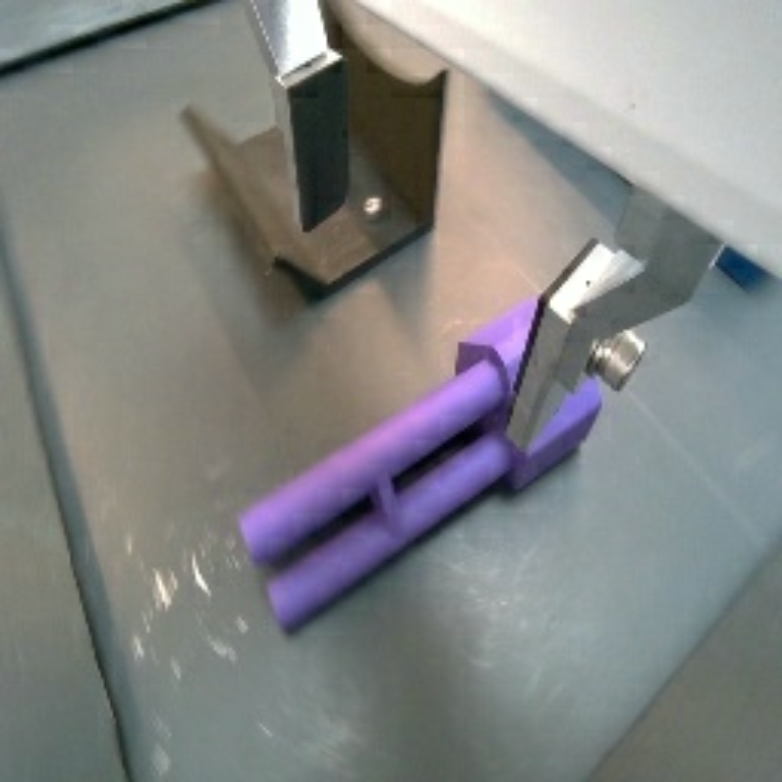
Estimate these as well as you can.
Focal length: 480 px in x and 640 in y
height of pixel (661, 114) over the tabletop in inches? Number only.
6.5
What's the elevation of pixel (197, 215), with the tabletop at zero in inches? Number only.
0.0
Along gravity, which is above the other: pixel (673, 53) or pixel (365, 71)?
pixel (673, 53)
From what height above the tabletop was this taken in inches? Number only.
7.8
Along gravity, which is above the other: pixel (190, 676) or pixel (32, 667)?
pixel (32, 667)
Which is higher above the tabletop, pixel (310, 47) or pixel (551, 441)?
pixel (310, 47)
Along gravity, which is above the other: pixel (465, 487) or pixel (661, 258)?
pixel (661, 258)
